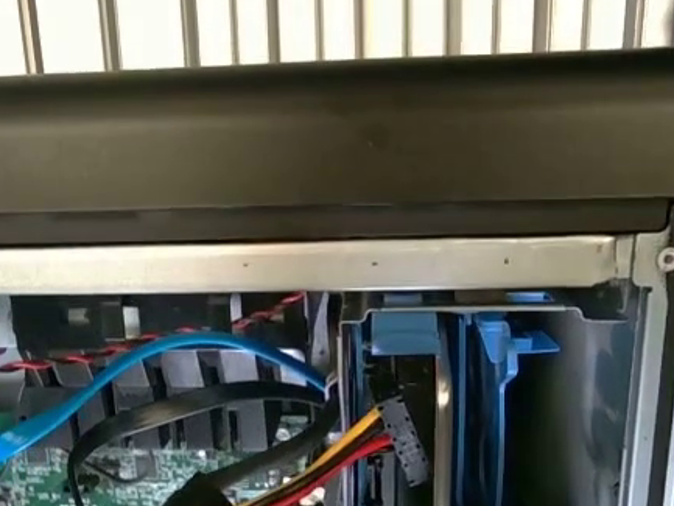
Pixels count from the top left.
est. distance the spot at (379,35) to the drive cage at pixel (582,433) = 19.7 cm
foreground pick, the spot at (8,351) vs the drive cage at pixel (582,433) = The drive cage at pixel (582,433)
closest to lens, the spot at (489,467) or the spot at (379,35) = The spot at (489,467)
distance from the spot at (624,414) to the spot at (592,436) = 3.3 cm
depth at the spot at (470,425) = 18.7 cm
